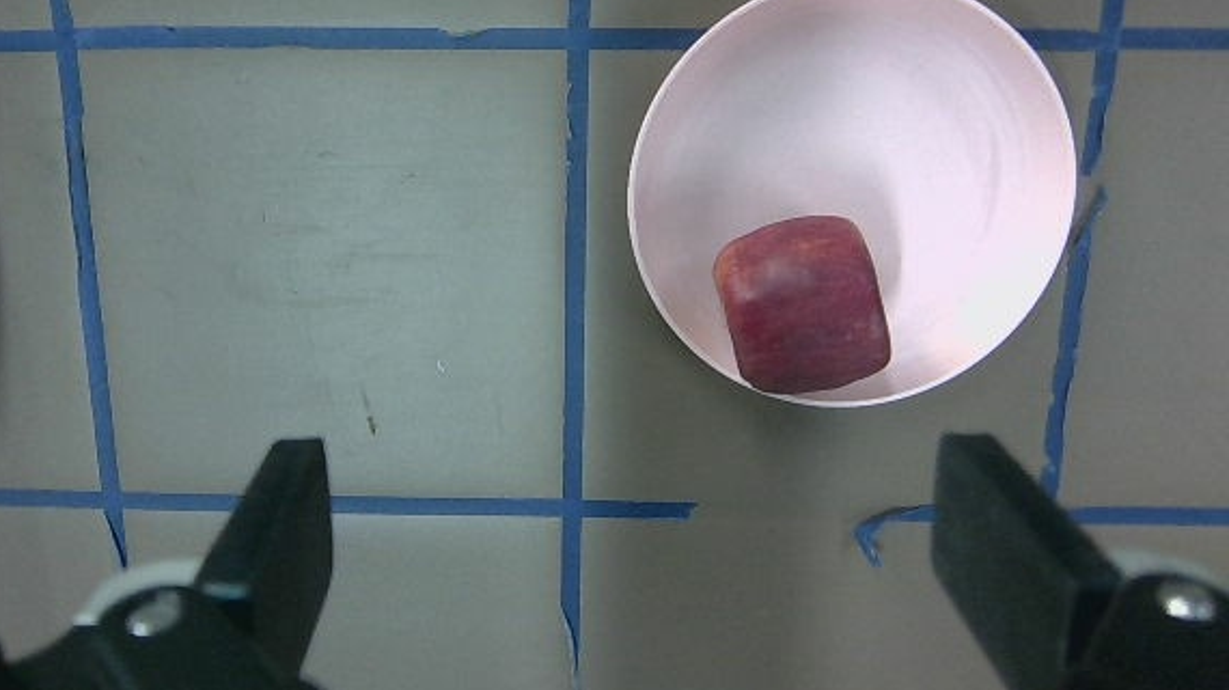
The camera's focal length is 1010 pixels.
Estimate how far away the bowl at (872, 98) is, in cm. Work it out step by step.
Physical span ≈ 19.7 cm
Opposite edges: (628, 189), (1074, 189)
Span in pixels = 1074 − 628 = 446 px
Distance from the camera = focal length × physical span / span in pixels = 1010 × 19.7 / 446 = 44.6 cm
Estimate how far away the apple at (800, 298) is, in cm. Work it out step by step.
Physical span ≈ 7.1 cm
Opposite edges: (781, 221), (823, 388)
Span in pixels = √((823 − 781)² + (388 − 221)²) = 172 px
Distance from the camera = focal length × physical span / span in pixels = 1010 × 7.1 / 172 = 41.7 cm
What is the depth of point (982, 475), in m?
0.129
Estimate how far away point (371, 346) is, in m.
0.496
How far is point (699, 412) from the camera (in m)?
0.500
